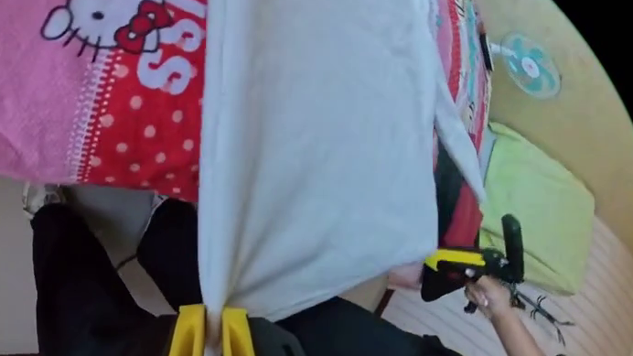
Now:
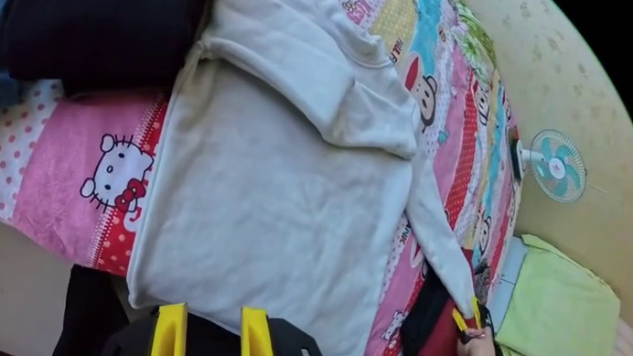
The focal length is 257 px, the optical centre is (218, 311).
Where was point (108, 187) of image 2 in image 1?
[99, 15]
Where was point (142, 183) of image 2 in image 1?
[164, 7]
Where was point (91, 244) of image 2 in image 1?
[73, 130]
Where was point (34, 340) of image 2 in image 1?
[7, 328]
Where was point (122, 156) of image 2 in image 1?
out of view
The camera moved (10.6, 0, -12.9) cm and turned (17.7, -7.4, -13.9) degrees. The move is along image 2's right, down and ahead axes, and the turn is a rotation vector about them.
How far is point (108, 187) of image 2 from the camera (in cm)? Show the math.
Same point in image 1: (99, 15)
Lens distortion: too large to triangulate
Depth: about 24.8 cm
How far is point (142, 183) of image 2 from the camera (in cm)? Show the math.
Same point in image 1: (164, 7)
Lens distortion: too large to triangulate
Depth: about 25.8 cm
